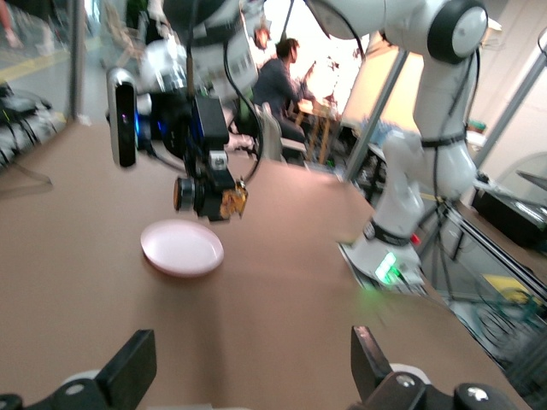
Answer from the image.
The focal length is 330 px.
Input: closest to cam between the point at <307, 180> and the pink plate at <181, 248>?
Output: pink plate at <181, 248>
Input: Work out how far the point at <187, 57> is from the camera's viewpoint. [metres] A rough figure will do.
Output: 0.42
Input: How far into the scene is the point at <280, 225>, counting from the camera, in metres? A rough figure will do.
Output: 1.05
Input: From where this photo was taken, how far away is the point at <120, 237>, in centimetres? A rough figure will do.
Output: 77
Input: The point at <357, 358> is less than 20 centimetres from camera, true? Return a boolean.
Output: true
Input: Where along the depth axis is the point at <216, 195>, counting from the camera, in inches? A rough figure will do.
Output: 16
